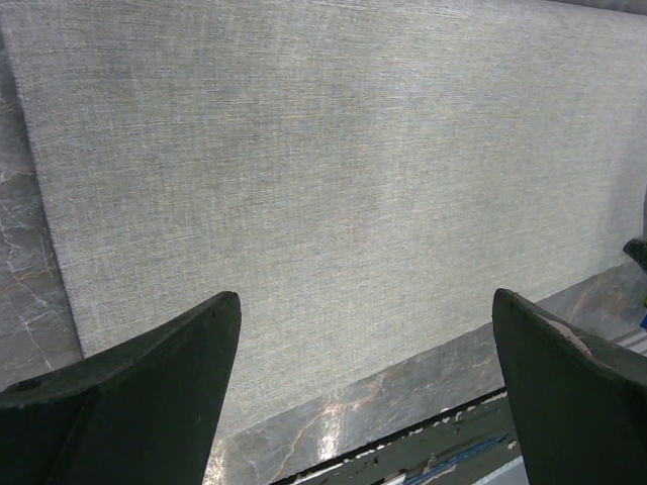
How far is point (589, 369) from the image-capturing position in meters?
0.078

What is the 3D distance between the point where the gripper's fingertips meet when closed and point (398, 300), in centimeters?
15.6

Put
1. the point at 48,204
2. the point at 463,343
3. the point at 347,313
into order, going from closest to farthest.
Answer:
the point at 48,204 < the point at 347,313 < the point at 463,343

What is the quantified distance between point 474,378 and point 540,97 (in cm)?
24.7

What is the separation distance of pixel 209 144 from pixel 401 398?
246 millimetres

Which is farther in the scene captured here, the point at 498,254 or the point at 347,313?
the point at 498,254

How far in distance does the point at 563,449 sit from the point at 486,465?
43.9 centimetres

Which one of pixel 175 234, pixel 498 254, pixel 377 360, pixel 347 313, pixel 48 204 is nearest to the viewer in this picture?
pixel 48 204

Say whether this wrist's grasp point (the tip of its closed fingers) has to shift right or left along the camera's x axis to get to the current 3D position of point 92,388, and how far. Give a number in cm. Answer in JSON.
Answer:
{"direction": "left", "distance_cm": 5.2}

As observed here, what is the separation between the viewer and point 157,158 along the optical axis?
19.4cm

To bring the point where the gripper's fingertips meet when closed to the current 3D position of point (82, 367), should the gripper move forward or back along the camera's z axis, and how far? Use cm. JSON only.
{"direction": "back", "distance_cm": 5.8}

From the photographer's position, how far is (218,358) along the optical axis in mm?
130

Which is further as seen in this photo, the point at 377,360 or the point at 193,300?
the point at 377,360

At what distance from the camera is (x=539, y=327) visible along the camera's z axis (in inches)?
4.03

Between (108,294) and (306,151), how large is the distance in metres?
0.113

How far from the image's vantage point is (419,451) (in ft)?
1.254

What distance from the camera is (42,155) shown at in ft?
0.574

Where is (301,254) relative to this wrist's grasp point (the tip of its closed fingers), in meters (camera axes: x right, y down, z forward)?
(-0.025, -0.013, 0.097)

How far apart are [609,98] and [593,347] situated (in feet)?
1.124

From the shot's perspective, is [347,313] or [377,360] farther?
[377,360]

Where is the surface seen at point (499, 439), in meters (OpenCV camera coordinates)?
(0.191, 0.213, 0.452)

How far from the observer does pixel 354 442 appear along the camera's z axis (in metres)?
0.332

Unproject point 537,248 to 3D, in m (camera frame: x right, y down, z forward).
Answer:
(0.187, 0.005, 0.363)

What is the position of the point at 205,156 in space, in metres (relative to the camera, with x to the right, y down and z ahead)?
(-0.052, -0.039, 0.203)

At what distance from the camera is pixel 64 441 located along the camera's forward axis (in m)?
0.067

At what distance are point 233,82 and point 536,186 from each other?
0.250 m

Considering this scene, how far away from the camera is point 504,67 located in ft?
0.888
